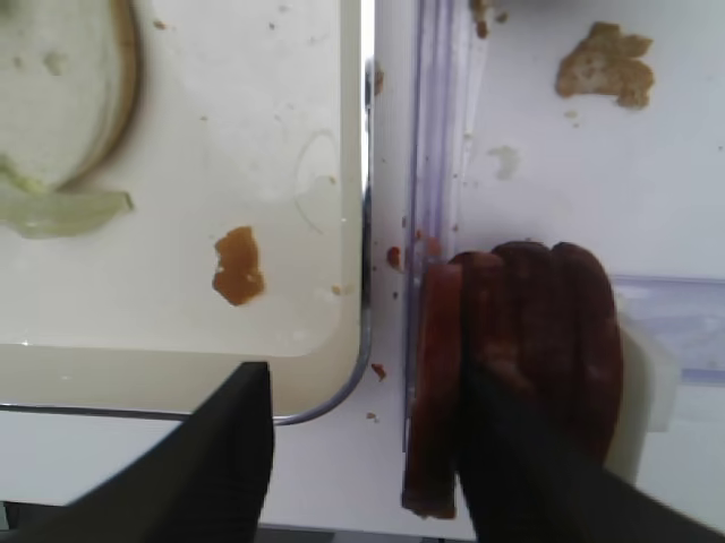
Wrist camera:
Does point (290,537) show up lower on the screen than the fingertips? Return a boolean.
True
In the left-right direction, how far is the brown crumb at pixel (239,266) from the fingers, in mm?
40 left
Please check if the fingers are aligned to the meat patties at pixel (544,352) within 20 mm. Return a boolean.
False
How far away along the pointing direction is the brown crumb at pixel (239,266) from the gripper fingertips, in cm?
6.0
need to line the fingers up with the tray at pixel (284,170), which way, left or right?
left
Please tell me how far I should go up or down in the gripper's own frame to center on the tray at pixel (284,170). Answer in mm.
30 up
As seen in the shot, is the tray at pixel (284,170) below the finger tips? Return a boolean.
False
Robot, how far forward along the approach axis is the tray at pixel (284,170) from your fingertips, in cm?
6.2
